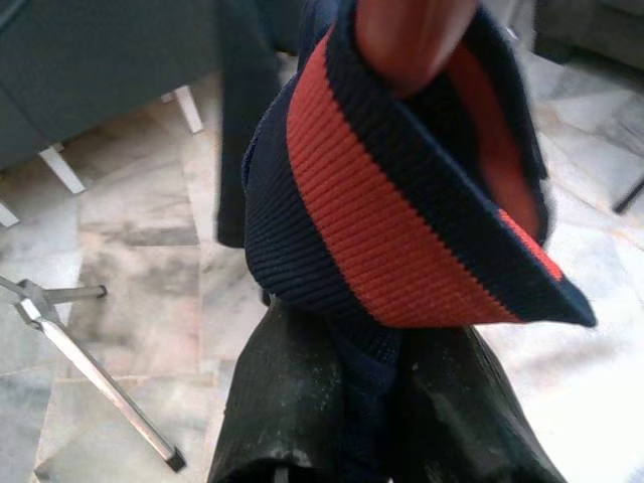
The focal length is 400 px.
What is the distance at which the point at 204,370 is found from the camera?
77.7cm

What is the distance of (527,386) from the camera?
735 mm

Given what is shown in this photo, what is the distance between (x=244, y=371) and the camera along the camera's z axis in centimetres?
6.1

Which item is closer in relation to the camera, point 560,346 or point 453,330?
point 453,330

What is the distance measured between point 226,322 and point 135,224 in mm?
382

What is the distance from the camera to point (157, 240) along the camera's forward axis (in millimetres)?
969

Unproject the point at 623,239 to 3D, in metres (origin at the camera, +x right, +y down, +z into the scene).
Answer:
(0.671, -0.008, 0.899)

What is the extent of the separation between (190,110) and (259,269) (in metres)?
1.235

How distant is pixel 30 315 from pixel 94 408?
0.280 m

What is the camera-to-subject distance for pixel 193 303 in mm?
863

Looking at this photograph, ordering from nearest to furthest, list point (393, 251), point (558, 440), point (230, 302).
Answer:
1. point (393, 251)
2. point (558, 440)
3. point (230, 302)

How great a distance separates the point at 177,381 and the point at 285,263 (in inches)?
31.51

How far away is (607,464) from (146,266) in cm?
96.5

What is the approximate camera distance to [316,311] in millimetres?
61

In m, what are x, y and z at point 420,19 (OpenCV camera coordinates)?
(0.013, -0.031, 0.056)

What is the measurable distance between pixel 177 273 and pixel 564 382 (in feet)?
2.665

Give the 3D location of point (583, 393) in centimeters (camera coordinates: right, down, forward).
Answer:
(46.9, 27.2, 72.6)

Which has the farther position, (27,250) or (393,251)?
(27,250)

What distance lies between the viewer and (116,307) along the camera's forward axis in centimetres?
87.1

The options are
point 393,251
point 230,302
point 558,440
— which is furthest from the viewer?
point 230,302

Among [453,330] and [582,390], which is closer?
[453,330]

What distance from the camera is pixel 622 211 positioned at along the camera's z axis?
938mm

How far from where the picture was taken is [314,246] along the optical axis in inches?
2.26
